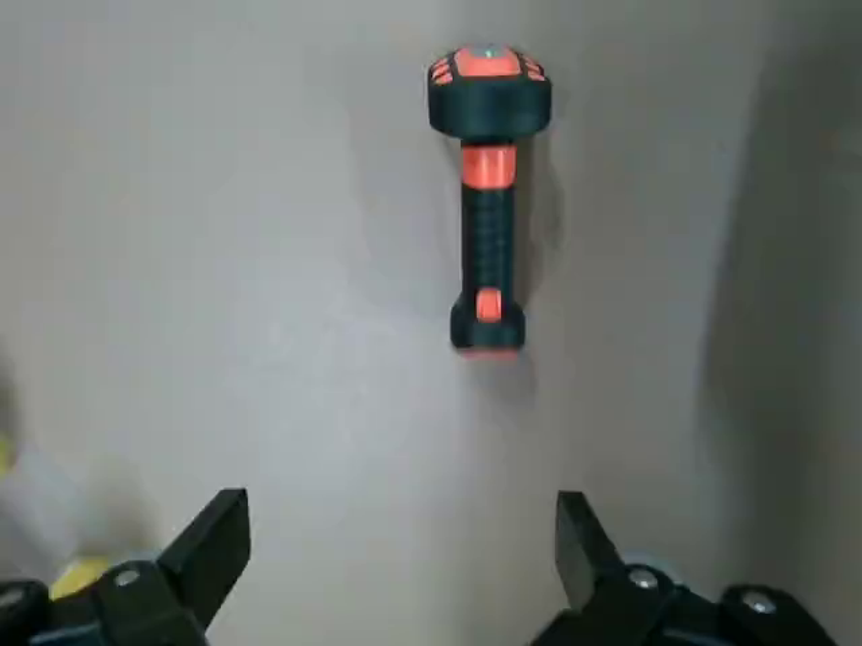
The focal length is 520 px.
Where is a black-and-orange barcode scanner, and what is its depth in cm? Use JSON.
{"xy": [489, 93], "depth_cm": 26.7}
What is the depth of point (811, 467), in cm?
38.8
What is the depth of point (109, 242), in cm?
37.2
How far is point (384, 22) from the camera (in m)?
0.333
